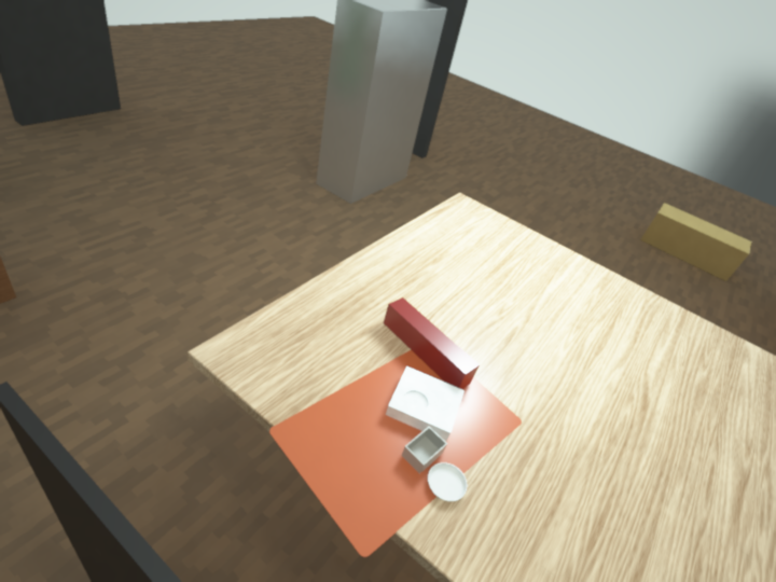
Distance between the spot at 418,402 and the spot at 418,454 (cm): 10.1
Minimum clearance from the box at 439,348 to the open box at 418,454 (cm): 13.2
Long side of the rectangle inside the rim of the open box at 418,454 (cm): 6.3
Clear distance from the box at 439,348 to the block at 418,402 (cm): 1.1
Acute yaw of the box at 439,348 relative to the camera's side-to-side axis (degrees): 48
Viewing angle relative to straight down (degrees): 51
